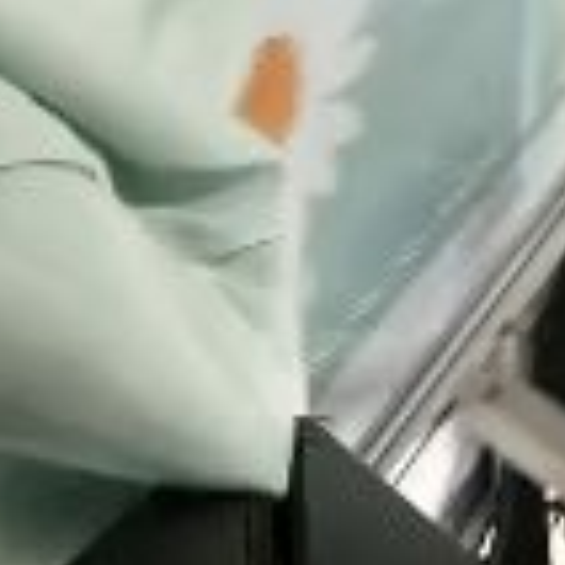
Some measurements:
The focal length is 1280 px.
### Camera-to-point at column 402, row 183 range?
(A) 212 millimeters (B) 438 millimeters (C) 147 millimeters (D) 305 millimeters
B

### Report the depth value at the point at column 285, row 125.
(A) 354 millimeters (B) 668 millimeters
A

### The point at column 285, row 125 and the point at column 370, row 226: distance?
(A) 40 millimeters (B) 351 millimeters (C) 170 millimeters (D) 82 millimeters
D

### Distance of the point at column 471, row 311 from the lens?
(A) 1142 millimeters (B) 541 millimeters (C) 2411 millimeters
B

